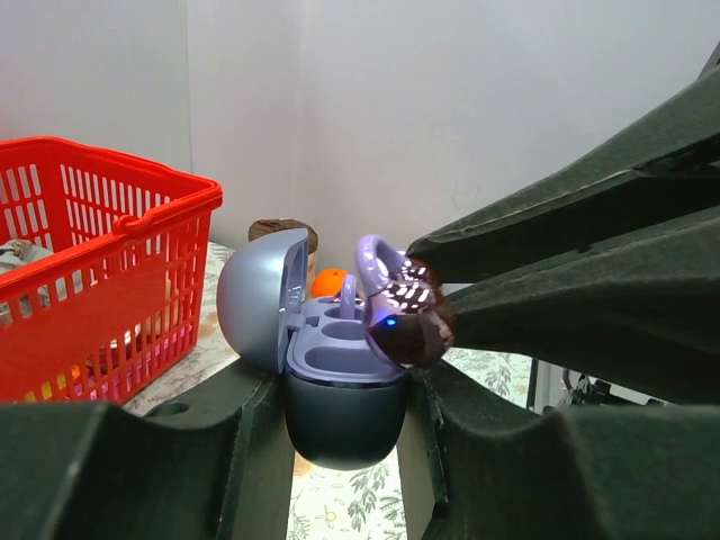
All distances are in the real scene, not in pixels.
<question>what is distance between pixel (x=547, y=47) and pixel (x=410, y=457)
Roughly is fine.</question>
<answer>652 mm</answer>
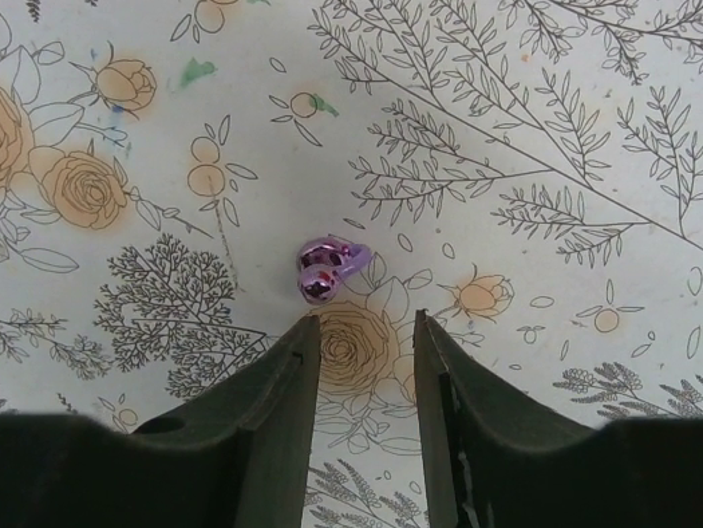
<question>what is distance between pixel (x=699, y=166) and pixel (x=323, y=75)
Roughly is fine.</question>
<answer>129 mm</answer>
